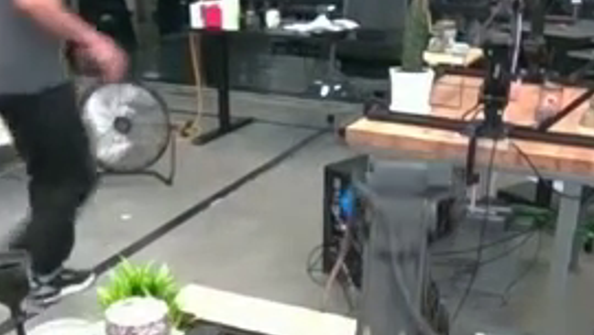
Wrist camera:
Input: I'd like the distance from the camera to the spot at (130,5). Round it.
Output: 416cm
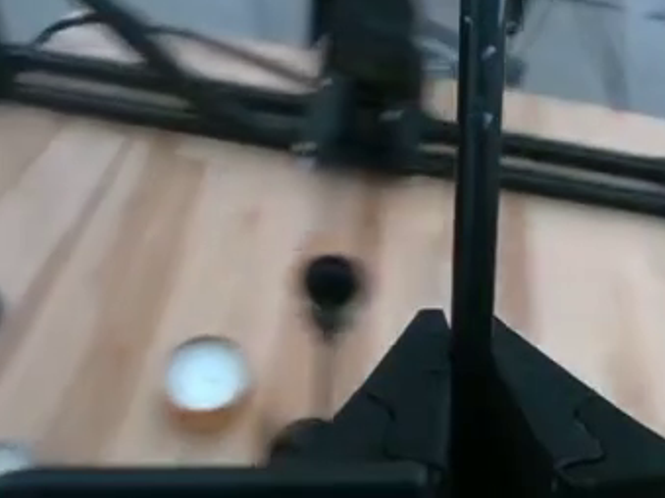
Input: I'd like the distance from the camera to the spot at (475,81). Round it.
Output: 8cm
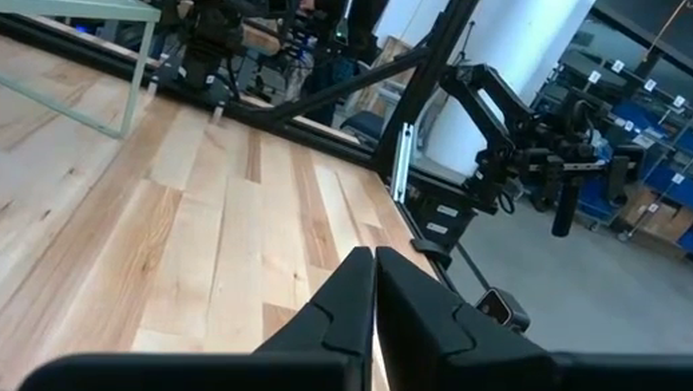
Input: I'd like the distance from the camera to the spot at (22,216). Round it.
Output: 33cm
